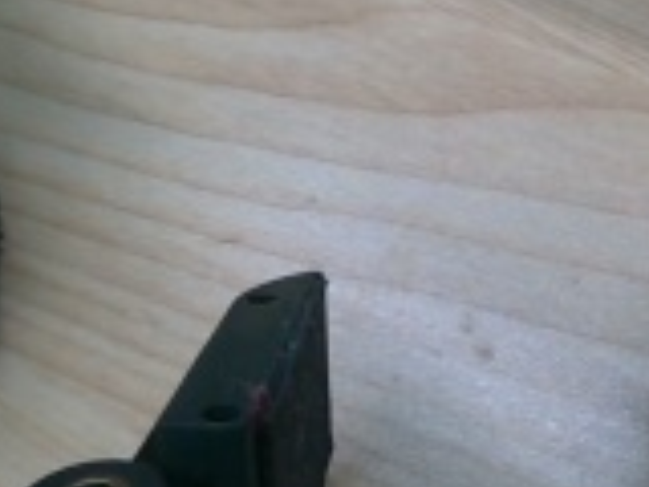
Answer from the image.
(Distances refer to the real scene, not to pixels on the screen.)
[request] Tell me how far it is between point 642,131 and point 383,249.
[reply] 0.047 metres
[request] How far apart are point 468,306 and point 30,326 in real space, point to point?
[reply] 0.066 metres
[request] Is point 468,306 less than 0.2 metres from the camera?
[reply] yes
